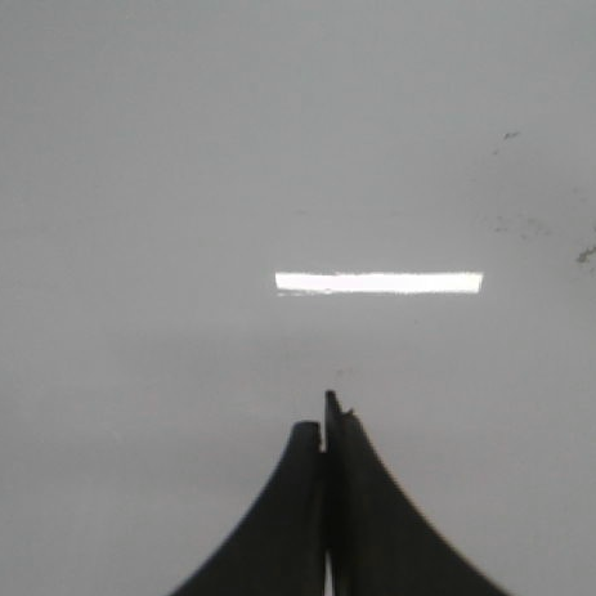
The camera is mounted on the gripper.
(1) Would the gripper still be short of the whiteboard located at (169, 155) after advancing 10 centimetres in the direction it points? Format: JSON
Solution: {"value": true}
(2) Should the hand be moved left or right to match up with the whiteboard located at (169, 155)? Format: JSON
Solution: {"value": "left"}
